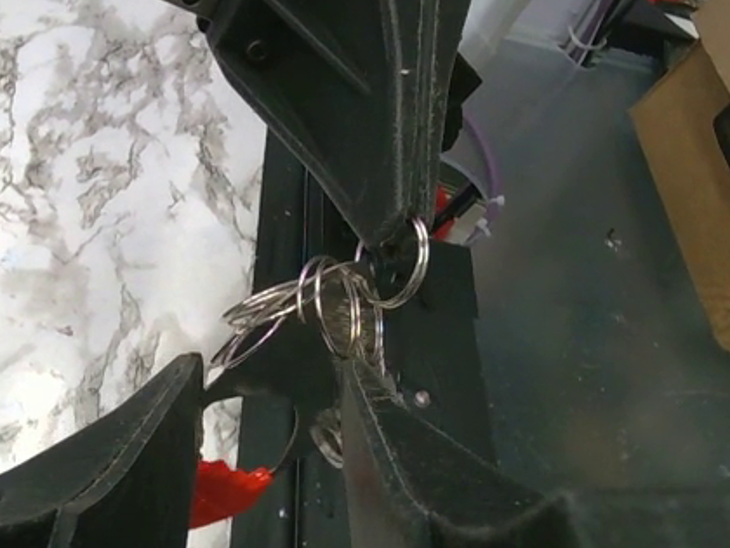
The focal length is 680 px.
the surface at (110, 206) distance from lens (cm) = 45
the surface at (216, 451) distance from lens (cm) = 38
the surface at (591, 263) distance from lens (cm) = 57
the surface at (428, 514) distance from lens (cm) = 7
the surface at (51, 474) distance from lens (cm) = 8
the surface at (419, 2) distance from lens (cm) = 16
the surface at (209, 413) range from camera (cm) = 39
